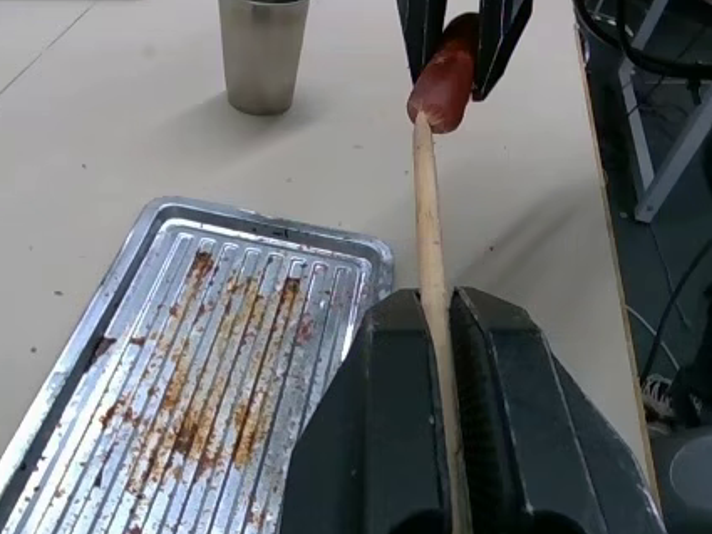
Query: Is the metal cup at <265, 35> more than 300 millimeters from where the picture was taken?
[a] No
[b] Yes
Result: b
Query: Need depth of the tray at <171, 414> from the camera.
[a] 291 millimeters
[b] 163 millimeters
Result: a
Query: If I'm looking through this camera, how far away is pixel <72, 354>?
[a] 949 millimeters
[b] 299 millimeters
[c] 1691 millimeters
[d] 532 millimeters
Result: b
Query: nearer the camera? pixel <243, 10> or pixel <47, 332>
[a] pixel <243, 10>
[b] pixel <47, 332>
Result: b
Query: Depth estimate for pixel <577, 96>, please.
[a] 553 millimeters
[b] 119 millimeters
[c] 1191 millimeters
[d] 257 millimeters
Result: a
Query: Work out how much farther pixel <109, 419> lies from the camera than pixel <407, 15> does.
[a] 73 millimeters
[b] 125 millimeters
Result: a
